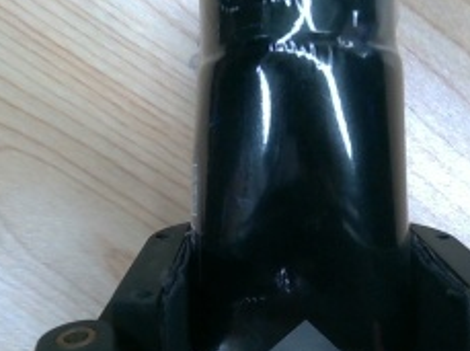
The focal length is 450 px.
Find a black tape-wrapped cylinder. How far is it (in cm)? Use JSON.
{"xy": [300, 224], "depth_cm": 7.6}
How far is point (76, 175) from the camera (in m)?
0.114
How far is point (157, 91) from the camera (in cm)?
11.2
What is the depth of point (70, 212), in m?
0.115
